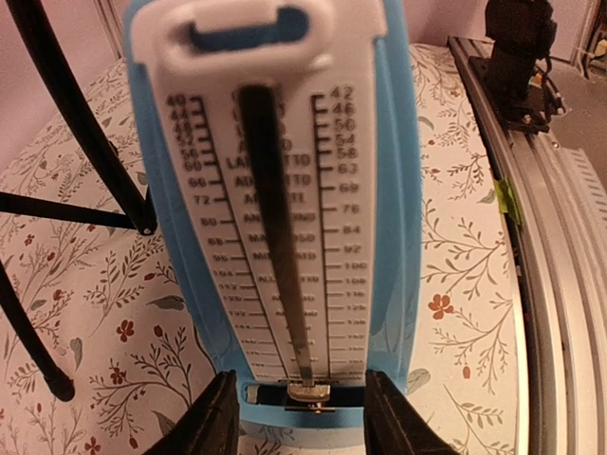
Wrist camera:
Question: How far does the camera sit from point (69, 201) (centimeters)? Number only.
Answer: 31

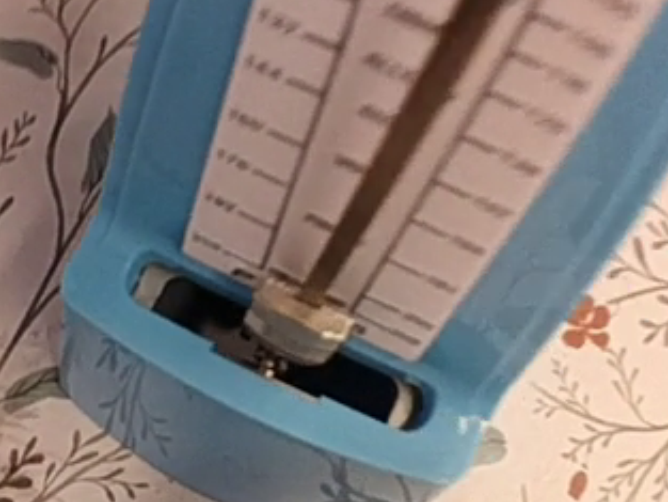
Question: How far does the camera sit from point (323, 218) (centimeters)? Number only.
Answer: 9

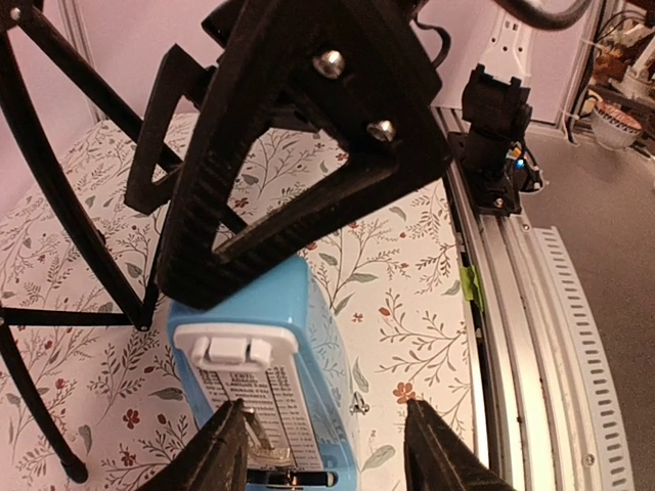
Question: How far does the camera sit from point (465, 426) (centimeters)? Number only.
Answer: 23

